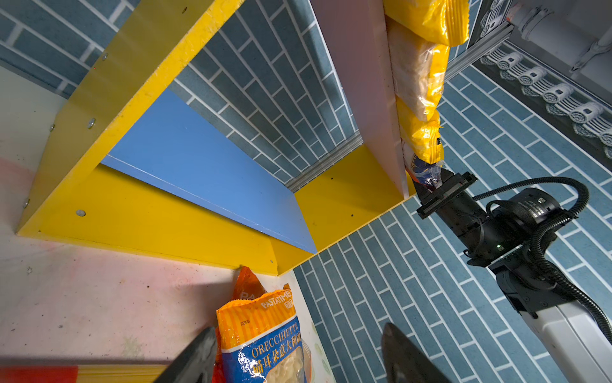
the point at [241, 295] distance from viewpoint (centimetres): 41.6
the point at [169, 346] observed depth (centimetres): 29.4
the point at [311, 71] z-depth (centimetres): 52.4
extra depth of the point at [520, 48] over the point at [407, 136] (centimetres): 35.3
